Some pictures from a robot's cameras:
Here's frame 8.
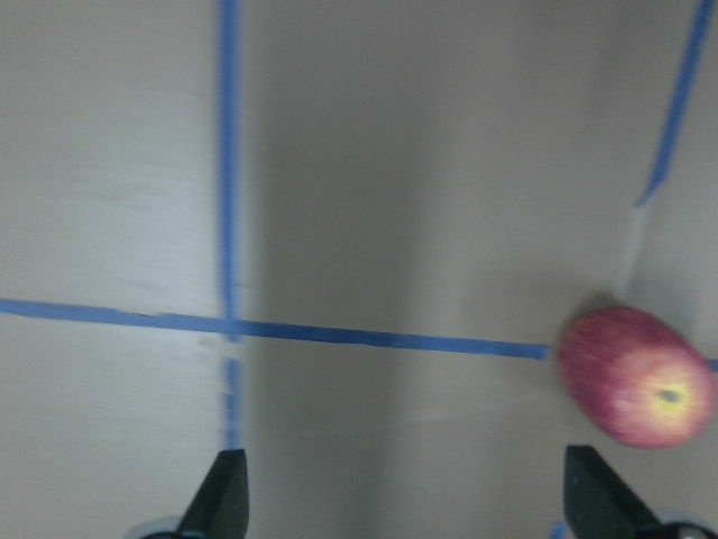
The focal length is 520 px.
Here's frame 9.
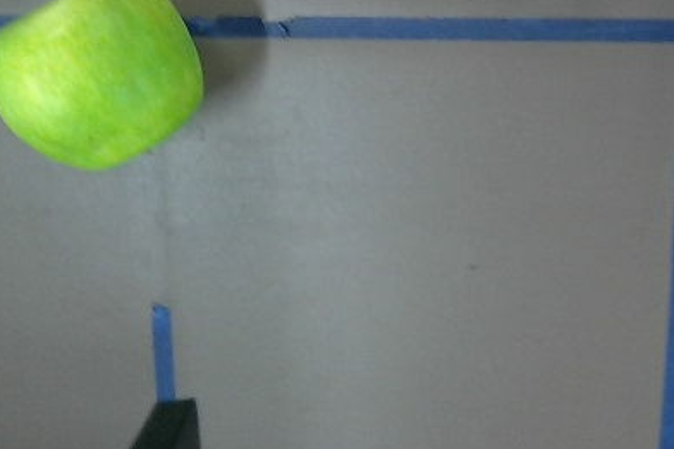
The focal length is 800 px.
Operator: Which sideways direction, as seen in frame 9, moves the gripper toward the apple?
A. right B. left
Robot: B.
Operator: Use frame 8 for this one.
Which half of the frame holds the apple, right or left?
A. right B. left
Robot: A.
